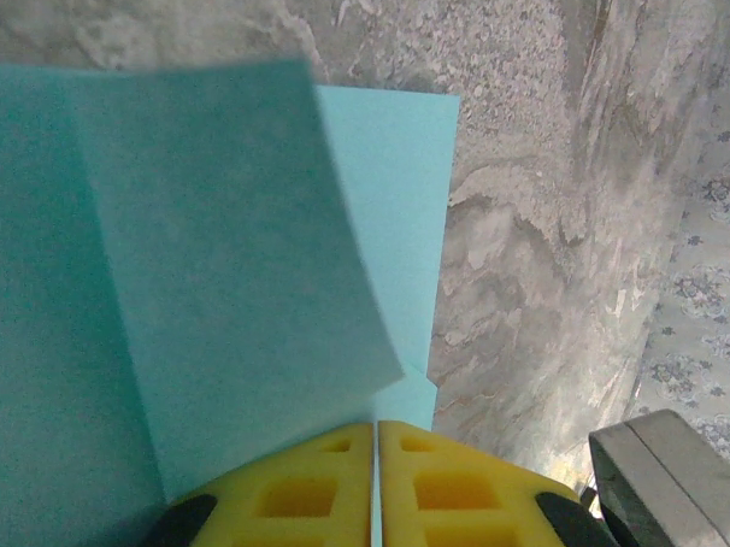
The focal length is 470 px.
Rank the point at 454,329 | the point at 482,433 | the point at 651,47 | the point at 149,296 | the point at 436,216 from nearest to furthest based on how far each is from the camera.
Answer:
1. the point at 149,296
2. the point at 436,216
3. the point at 454,329
4. the point at 482,433
5. the point at 651,47

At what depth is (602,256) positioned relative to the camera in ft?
0.765

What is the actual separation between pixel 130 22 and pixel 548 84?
0.112 m

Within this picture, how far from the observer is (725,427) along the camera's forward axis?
56.9 cm

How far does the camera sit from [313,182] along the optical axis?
0.069m

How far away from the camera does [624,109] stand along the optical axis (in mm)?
193

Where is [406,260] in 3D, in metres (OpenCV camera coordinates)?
(0.008, -0.002, 0.093)

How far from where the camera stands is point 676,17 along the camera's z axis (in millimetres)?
223

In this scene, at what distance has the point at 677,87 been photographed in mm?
273

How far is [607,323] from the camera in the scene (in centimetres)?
29.7

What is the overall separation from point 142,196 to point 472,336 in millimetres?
100

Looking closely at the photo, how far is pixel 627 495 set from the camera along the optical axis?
116 mm

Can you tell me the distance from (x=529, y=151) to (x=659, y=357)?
1.920 ft

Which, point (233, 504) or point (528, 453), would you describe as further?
point (528, 453)

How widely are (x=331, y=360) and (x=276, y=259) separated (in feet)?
0.077

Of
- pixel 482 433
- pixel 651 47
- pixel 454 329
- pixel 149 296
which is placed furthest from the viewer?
pixel 651 47

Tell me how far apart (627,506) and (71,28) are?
0.478ft

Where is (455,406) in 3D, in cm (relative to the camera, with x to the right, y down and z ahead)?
(2.6, 3.8, 13.5)

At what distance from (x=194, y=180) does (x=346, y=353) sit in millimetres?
42

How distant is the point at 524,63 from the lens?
4.39 inches

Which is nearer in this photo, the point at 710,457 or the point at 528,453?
the point at 710,457

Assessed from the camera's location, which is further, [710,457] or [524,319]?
[524,319]

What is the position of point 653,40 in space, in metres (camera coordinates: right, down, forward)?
(0.124, -0.100, 0.200)
